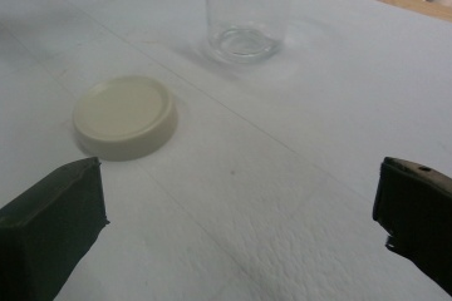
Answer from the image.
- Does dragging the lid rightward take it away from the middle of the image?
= no
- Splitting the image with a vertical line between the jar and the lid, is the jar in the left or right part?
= right
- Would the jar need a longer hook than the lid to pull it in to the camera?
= yes
